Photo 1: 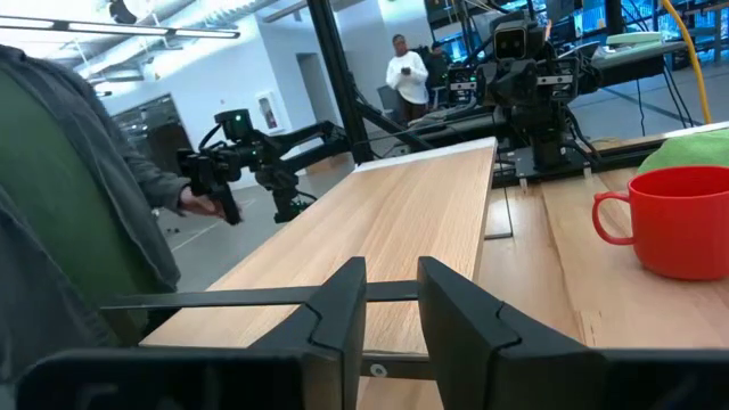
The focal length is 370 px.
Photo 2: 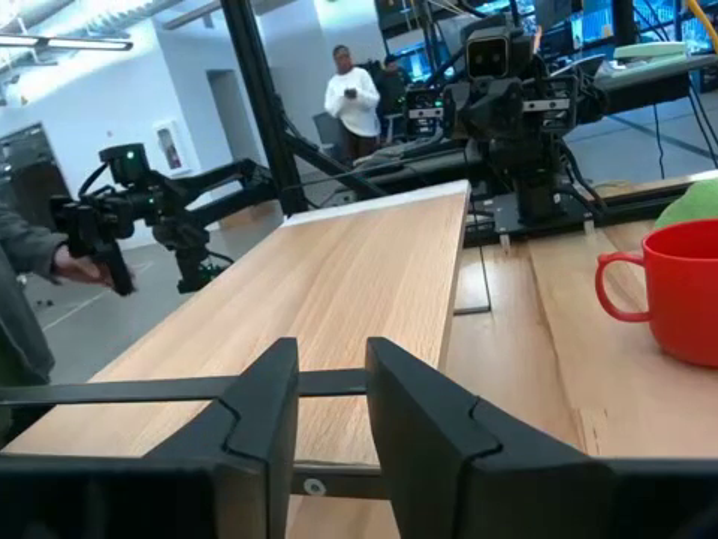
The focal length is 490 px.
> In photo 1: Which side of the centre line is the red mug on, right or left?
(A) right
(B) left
A
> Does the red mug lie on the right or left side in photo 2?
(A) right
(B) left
A
